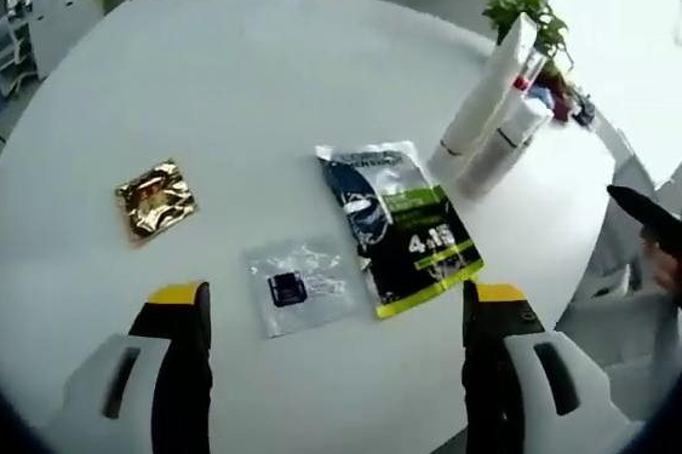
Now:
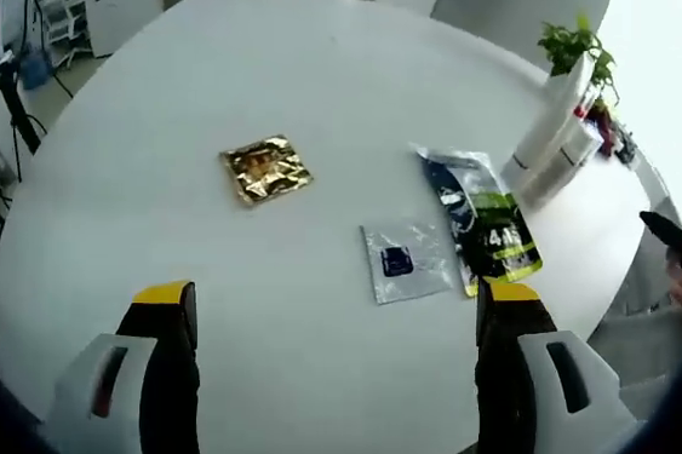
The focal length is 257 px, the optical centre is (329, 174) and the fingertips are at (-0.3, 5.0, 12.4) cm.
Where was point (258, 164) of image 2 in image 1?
[147, 196]
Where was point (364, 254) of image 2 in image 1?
[249, 285]
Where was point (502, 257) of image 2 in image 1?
[427, 265]
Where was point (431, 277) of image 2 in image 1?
[331, 302]
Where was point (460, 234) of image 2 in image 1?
[370, 246]
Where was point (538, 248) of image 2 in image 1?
[477, 246]
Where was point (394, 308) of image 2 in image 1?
[288, 341]
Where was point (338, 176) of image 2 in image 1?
[225, 197]
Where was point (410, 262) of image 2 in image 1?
[303, 288]
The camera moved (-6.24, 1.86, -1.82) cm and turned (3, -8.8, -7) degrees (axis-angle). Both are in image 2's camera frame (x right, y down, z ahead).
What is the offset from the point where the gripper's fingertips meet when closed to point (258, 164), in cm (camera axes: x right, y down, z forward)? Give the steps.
Same point in image 1: (147, 196)
Lens distortion: too large to triangulate
Depth ≈ 21.0 cm
Right of the camera ≈ -6.0 cm
Down from the camera ≈ -0.9 cm
Offset = (right, down, depth) - fingertips = (-6.0, -0.9, 21.0) - (-0.3, 5.0, 12.4) = (-5.7, -5.9, 8.6) cm
Between the fingers? no
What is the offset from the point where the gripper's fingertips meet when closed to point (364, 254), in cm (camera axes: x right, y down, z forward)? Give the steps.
Same point in image 1: (249, 285)
Lens distortion: too large to triangulate
Depth ≈ 17.5 cm
Right of the camera ≈ 2.4 cm
Down from the camera ≈ 5.7 cm
Offset = (right, down, depth) - fingertips = (2.4, 5.7, 17.5) - (-0.3, 5.0, 12.4) = (2.7, 0.7, 5.1) cm
Between the fingers? no
